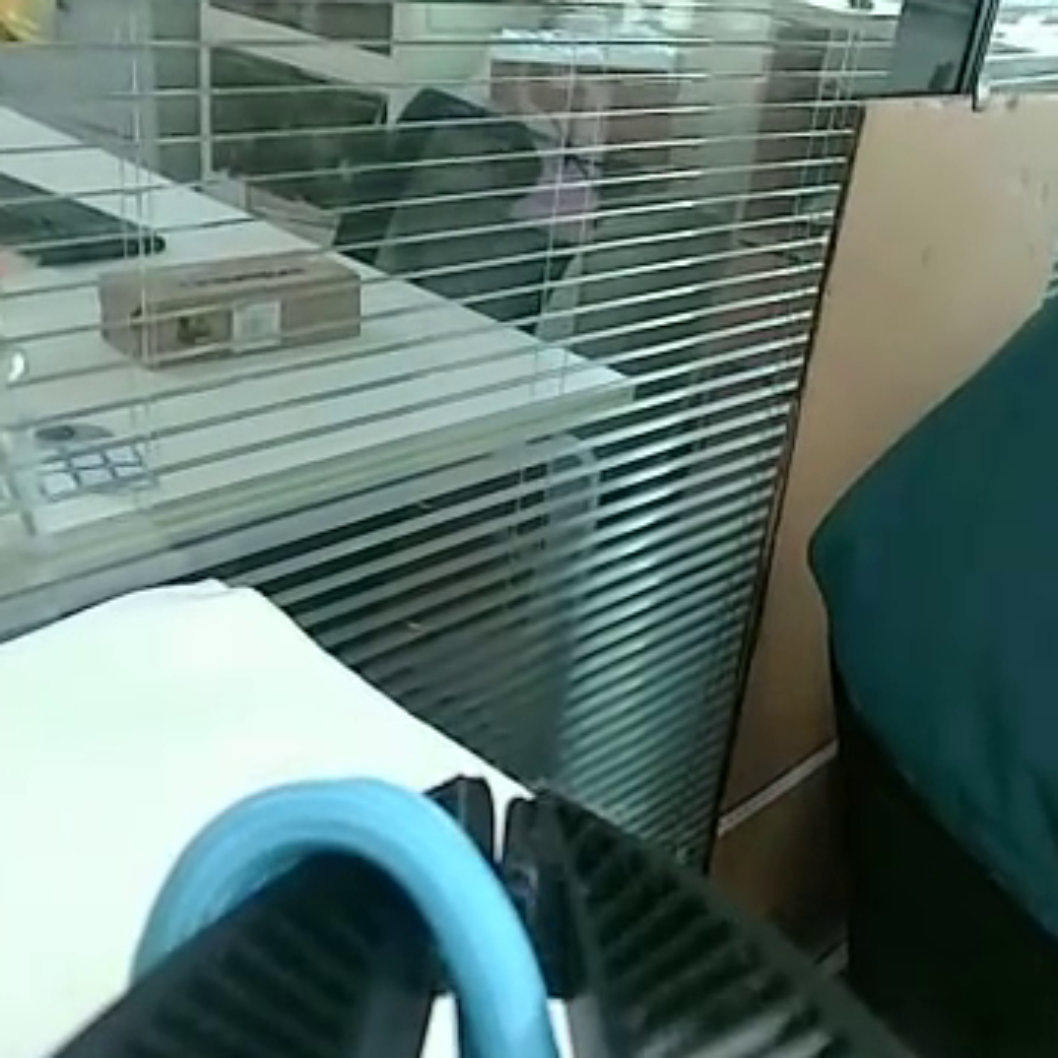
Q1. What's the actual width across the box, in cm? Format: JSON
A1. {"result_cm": 5.5}

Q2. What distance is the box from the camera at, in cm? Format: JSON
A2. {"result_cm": 75.6}

